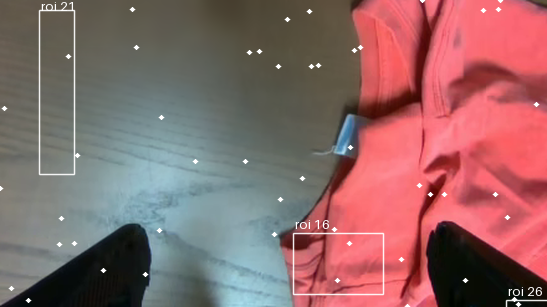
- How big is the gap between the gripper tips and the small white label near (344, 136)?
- Approx. 20.8 centimeters.
